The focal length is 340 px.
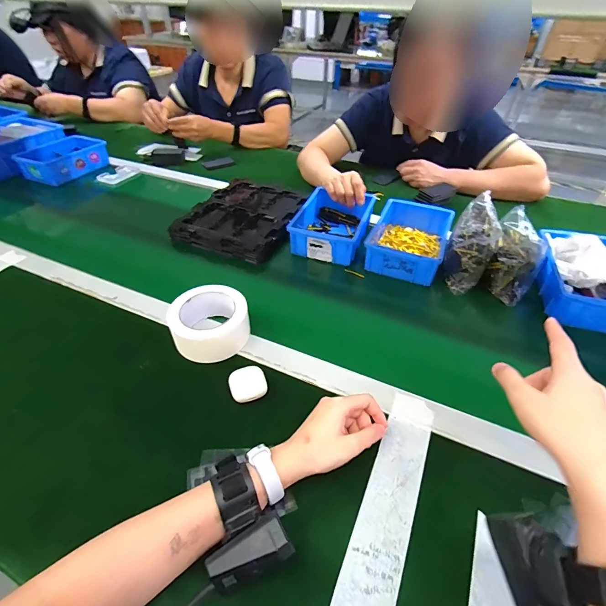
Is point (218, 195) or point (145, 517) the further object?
point (218, 195)

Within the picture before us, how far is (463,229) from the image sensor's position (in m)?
0.614

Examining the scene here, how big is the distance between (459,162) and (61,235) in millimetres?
1213

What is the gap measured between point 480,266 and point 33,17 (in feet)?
5.020

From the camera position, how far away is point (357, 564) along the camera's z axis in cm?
31.6

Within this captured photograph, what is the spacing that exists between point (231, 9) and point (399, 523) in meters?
1.379

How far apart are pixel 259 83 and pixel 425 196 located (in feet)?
2.500

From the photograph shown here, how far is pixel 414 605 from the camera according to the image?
0.294m

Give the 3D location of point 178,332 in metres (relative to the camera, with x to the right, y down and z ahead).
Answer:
(-0.170, 0.041, 0.466)

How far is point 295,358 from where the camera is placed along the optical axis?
1.617 ft

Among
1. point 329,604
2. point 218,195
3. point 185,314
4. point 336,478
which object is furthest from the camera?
point 218,195

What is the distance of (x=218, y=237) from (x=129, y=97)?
3.273ft

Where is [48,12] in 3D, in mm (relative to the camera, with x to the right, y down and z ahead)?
(-794, -904, 1061)

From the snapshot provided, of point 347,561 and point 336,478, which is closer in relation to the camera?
point 347,561

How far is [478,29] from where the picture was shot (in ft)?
2.477

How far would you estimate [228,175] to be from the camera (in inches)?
38.05

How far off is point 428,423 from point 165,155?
976mm

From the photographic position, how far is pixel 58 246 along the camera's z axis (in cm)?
111.3

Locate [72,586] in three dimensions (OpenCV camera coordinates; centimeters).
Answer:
(-17.5, 21.5, 25.9)

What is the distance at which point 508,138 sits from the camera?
835 millimetres

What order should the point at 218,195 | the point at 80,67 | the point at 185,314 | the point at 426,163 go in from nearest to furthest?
the point at 185,314
the point at 218,195
the point at 426,163
the point at 80,67

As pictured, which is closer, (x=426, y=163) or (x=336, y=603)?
(x=336, y=603)

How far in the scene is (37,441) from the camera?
38.4cm
